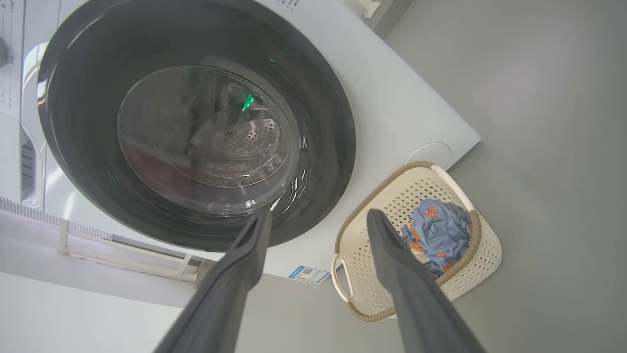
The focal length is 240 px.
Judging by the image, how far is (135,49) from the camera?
0.308 metres

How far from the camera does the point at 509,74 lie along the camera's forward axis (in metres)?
0.545

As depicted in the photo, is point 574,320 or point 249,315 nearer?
point 574,320

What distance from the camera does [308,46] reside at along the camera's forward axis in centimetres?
31.9

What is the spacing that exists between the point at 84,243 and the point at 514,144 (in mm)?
2432

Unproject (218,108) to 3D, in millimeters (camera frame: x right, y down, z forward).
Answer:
(-166, -118, 433)

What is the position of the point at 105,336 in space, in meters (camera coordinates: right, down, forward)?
(-1.181, 0.902, 1.243)

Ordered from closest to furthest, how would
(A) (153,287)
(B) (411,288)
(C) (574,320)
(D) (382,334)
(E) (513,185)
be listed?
(B) (411,288), (C) (574,320), (E) (513,185), (D) (382,334), (A) (153,287)

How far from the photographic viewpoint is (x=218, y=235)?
0.524 m

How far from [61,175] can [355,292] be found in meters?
0.600

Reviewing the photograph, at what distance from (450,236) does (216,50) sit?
450 mm

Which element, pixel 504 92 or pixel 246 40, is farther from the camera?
pixel 504 92

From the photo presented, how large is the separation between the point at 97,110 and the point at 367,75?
40.7cm

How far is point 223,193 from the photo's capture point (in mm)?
530

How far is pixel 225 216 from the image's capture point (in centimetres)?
52.9

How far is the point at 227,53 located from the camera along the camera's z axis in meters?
0.330

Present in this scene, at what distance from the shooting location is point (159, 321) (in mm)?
1390

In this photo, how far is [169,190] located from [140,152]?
0.093 meters

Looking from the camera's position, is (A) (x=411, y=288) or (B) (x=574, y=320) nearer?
(A) (x=411, y=288)

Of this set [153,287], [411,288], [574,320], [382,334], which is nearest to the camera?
[411,288]

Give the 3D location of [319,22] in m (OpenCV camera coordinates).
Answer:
(0.007, -0.213, 0.350)

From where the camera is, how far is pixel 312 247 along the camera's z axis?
630 millimetres

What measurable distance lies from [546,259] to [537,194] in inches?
4.40
